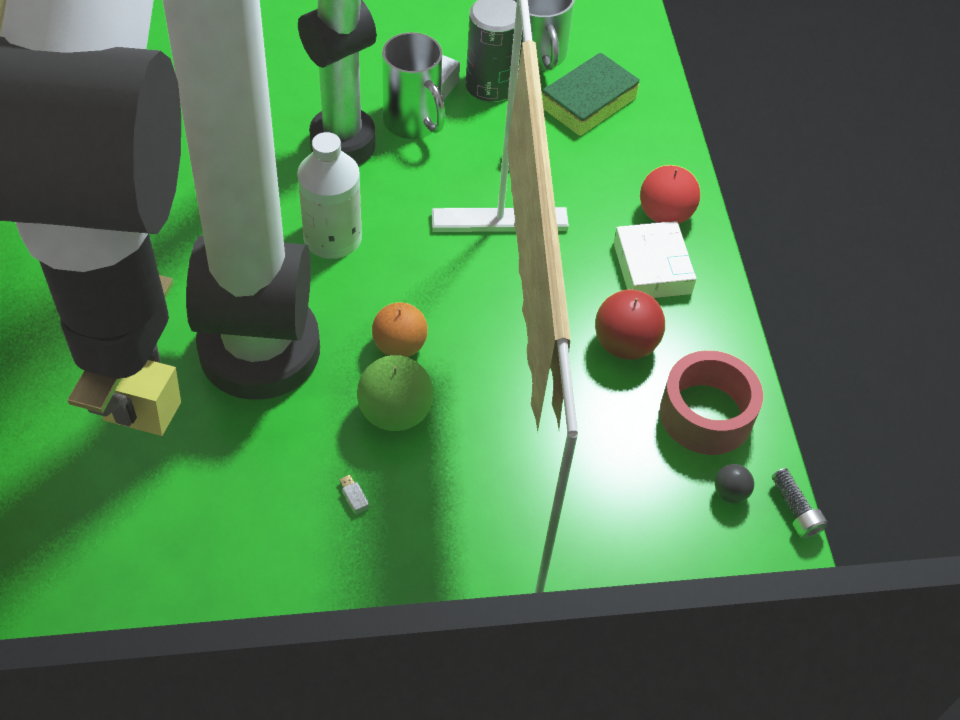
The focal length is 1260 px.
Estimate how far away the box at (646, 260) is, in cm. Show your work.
Physical span ≈ 7.8 cm
Edge pixels: (620, 263), (688, 257)
Span in pixels = sqrt((688 - 620)^2 + (263 - 257)^2) = 68 px
Depth = focal length * physical span / span in pixels = 1260 * 7.8 / 68 = 144.5 cm
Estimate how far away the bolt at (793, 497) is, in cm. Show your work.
Physical span ≈ 7.4 cm
Edge pixels: (777, 471), (816, 534)
Span in pixels = sqrt((816 - 777)^2 + (534 - 471)^2) = 74 px
Depth = focal length * physical span / span in pixels = 1260 * 7.4 / 74 = 126.0 cm
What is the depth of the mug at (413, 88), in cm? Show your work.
Physical span ≈ 12.7 cm
Edge pixels: (412, 32), (414, 138)
Span in pixels = sqrt((414 - 412)^2 + (138 - 32)^2) = 106 px
Depth = focal length * physical span / span in pixels = 1260 * 12.7 / 106 = 151.0 cm
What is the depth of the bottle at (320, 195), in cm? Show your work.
Physical span ≈ 6.4 cm
Edge pixels: (300, 198), (359, 192)
Span in pixels = sqrt((359 - 300)^2 + (198 - 192)^2) = 59 px
Depth = focal length * physical span / span in pixels = 1260 * 6.4 / 59 = 136.7 cm
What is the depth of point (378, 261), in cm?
145.0
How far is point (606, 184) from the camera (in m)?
1.539
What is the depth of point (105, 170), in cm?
64.1
